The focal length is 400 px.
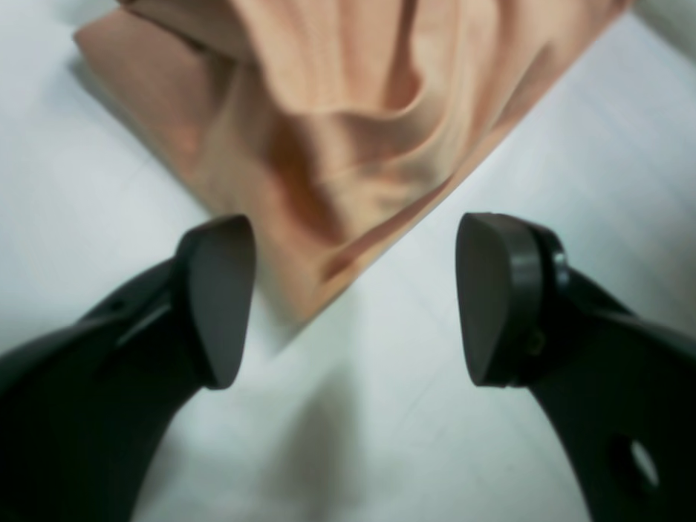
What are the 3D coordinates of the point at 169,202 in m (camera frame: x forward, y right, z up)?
(0.190, -0.082, 0.027)

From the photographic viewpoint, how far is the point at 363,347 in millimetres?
180

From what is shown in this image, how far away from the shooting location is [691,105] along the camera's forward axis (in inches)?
7.74

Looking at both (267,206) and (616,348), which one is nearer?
(616,348)

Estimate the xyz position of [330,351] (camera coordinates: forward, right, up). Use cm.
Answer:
(18.1, -0.7, -4.1)

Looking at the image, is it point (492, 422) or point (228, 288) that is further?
point (492, 422)

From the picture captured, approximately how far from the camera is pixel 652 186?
0.191 meters

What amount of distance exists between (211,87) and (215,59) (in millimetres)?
13

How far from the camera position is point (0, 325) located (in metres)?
0.185

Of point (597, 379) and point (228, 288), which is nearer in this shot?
point (597, 379)

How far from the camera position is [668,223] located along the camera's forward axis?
18.9cm

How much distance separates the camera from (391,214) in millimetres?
183

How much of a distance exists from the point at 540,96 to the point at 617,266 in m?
0.092

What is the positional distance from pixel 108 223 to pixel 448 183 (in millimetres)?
157

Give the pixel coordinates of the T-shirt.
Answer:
(343,105)

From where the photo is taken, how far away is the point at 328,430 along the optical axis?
0.177 metres

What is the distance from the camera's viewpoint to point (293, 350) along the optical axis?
0.182m

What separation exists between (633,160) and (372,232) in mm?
136
